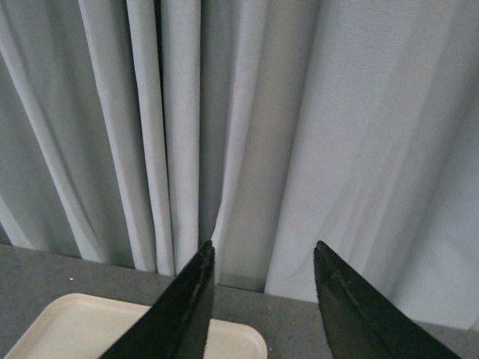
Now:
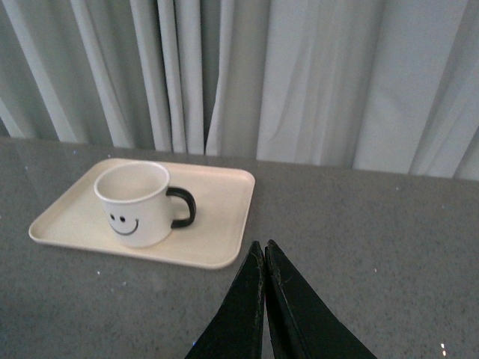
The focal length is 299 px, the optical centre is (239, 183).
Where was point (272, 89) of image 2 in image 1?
[295, 226]
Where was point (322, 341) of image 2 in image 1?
on the gripper
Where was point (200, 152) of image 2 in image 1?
hidden
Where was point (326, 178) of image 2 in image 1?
hidden
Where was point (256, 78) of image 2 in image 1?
[272, 203]
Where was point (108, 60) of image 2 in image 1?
[72, 167]
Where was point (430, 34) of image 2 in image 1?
out of view
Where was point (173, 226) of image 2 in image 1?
out of view
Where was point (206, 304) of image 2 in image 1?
out of view
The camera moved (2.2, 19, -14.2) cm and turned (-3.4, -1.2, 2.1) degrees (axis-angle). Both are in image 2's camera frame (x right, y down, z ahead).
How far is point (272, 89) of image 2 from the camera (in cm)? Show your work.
Match in image 1: (295, 226)
Lens distortion: small
With the camera's turn undone = (295, 226) rotated by (3.4, 1.2, -2.1) degrees = (302, 206)
Shift in y = 206 - 89 = 117 px
Pixels from centre = 206 - 183 = 23 px
Depth = (focal length * move down - pixels from centre * move ahead) / shift = (299 * 19 - 23 * (-14.2)) / 117 = (5681 - (-326.6)) / 117 = 6007.6 / 117 = 51.3 cm
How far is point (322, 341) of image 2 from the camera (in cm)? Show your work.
Match in image 1: it moves with the camera, so can't triangulate
Depth ~ 5.9 cm
